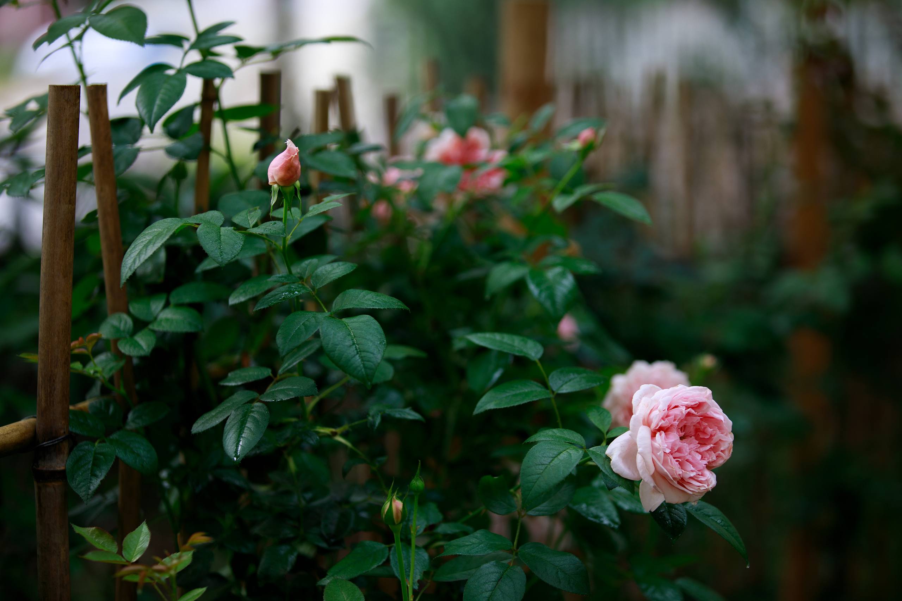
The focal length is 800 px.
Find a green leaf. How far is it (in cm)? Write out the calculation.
Pixel: (465, 566)
Opposite edges: (432, 577), (509, 553)
Size in pixels = √((509 - 432)² + (577 - 553)²) = 81 px
True size ≈ 5.4 cm
Distance from the camera = focal length · true size / size in pixels = 800 · 5.4 / 81 = 53.3 cm
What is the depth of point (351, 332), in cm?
50.8
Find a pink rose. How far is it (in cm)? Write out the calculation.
Pixel: (673, 444)
Opposite edges: (640, 500), (704, 388)
Size in pixels = √((704 - 640)² + (500 - 388)²) = 129 px
True size ≈ 8.1 cm
Distance from the camera = focal length · true size / size in pixels = 800 · 8.1 / 129 = 50.2 cm
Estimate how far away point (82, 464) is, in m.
0.533
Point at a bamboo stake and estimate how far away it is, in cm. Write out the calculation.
Pixel: (205, 149)
Opposite edges: (200, 212), (208, 79)
Size in pixels = √((208 - 200)² + (212 - 79)²) = 133 px
True size ≈ 11.2 cm
Distance from the camera = focal length · true size / size in pixels = 800 · 11.2 / 133 = 67.4 cm
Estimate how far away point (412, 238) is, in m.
0.920
